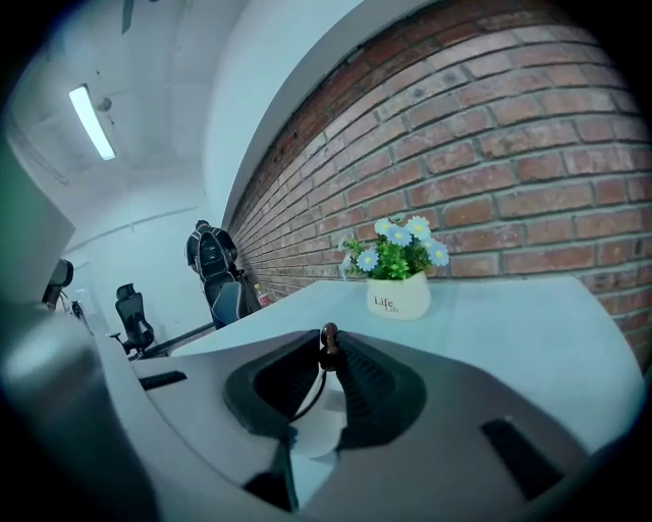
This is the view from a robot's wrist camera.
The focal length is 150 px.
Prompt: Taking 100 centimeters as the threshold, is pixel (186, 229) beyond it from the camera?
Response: yes

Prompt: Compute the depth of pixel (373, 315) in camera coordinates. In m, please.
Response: 0.298 meters

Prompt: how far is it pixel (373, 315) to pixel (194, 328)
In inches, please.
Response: 122.3 inches

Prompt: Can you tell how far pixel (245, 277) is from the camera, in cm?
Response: 190.1 centimeters

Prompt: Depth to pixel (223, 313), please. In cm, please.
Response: 96.9 centimeters

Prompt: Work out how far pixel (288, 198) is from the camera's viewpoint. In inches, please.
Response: 26.8 inches

